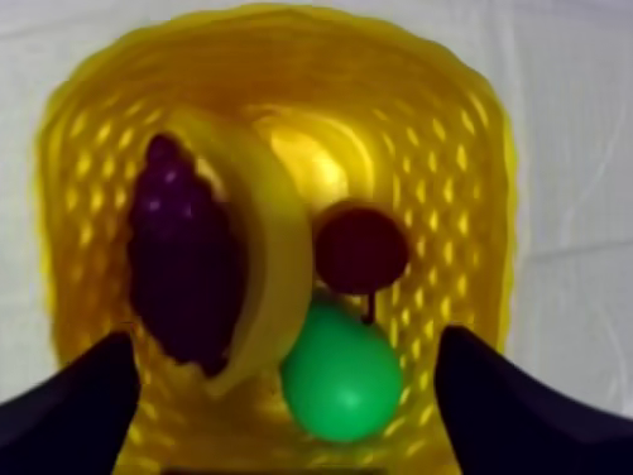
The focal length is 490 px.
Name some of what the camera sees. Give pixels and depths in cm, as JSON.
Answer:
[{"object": "small red fruit", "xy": [364, 246], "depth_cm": 24.0}, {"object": "yellow basket", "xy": [89, 152], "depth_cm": 17.2}, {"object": "green pear", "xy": [341, 379], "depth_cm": 22.6}, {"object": "banana", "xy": [269, 259], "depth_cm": 22.6}]

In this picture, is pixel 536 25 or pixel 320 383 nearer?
pixel 320 383

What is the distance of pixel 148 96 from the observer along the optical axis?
0.189 metres

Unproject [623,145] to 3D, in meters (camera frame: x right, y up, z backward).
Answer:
(0.220, 0.066, -0.298)

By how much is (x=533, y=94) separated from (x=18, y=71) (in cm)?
31.1

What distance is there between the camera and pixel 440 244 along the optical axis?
0.760ft

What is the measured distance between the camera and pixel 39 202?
5.79 inches

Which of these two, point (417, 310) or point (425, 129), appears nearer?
point (425, 129)

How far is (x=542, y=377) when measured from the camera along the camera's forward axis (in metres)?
0.310

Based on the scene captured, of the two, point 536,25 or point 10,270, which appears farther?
point 536,25

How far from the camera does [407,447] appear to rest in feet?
0.745

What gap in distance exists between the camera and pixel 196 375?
241mm

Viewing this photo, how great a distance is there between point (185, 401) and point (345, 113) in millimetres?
172

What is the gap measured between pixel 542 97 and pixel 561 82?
21 millimetres

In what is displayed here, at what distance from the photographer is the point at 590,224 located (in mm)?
301

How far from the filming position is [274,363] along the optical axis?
242 mm

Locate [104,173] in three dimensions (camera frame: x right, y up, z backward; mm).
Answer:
(-87, 26, -187)

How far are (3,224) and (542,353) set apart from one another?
35.4 centimetres
